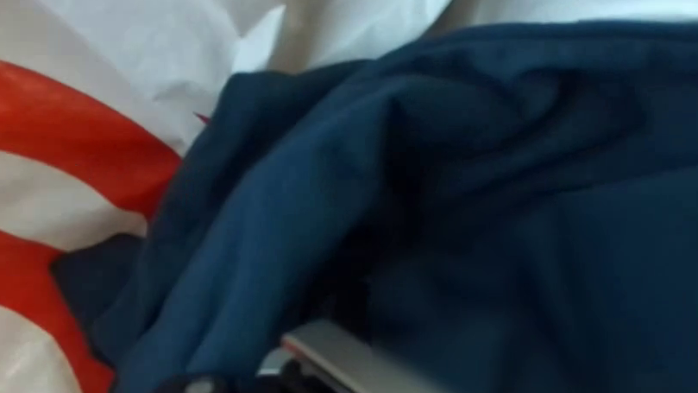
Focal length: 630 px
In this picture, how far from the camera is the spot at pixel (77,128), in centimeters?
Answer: 18.6 cm
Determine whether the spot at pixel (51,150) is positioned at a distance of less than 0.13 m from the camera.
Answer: No
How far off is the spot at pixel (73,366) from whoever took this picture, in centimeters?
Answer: 20.0 cm
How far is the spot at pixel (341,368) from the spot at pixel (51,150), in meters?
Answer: 0.120 m
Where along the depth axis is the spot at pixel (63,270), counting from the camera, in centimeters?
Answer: 19.6 cm
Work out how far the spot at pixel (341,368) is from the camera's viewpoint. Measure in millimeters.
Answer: 111 mm
